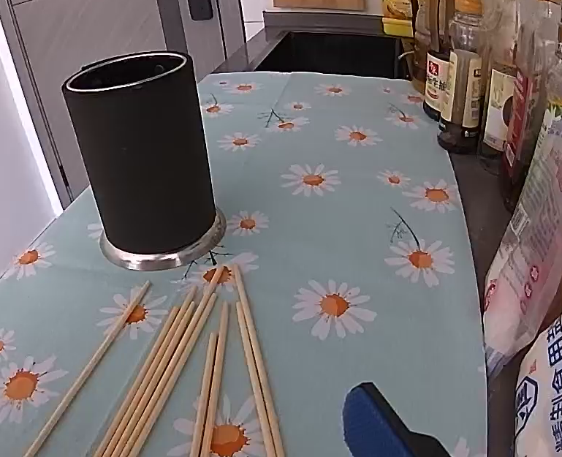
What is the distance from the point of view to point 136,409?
29.7 cm

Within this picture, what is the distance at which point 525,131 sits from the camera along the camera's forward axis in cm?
42.2

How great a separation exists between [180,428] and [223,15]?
4.257 feet

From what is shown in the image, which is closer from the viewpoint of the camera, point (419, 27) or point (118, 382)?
point (118, 382)

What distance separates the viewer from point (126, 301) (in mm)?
388

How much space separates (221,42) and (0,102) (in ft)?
3.055

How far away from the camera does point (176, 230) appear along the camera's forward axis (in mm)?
422

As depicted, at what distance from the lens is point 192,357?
340mm

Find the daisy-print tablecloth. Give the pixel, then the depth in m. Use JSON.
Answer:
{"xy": [373, 234], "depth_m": 0.457}

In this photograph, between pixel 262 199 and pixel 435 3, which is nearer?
pixel 262 199

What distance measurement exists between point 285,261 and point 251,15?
108.5 cm

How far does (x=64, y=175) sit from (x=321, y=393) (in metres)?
1.856

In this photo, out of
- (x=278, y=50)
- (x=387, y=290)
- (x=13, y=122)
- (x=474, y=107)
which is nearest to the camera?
(x=387, y=290)

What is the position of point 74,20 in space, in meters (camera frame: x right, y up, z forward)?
(-0.696, 0.780, 1.388)

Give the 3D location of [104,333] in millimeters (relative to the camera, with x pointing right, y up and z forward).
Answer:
(-150, -90, 357)

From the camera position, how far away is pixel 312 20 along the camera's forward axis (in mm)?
1199

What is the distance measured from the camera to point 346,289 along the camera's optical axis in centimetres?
39.7

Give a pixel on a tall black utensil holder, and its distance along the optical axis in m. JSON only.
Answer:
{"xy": [144, 167], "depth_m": 0.371}

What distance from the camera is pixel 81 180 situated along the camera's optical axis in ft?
6.058
